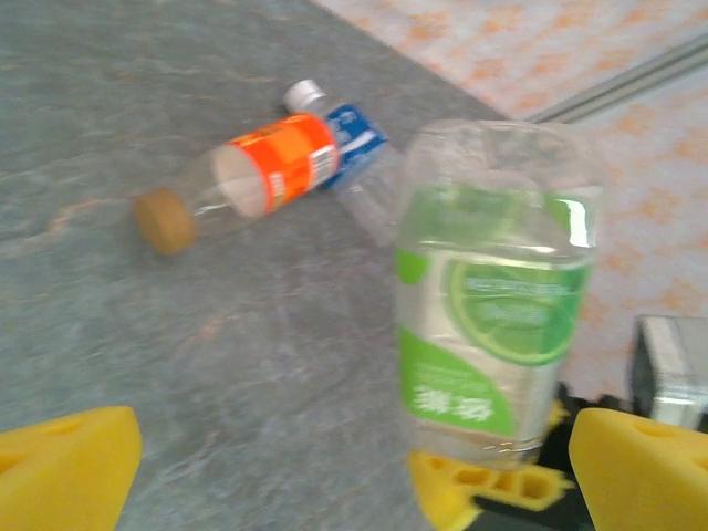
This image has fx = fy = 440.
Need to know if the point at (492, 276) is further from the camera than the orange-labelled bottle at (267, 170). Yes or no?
no
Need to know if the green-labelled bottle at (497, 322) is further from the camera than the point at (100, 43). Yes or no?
no
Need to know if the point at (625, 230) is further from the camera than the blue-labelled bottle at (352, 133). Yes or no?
yes
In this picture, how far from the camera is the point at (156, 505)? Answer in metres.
The camera is 0.259 metres from the point at (156, 505).
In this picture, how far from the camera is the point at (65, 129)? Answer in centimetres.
27.0 centimetres or so.
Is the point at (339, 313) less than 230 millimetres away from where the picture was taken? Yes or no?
no
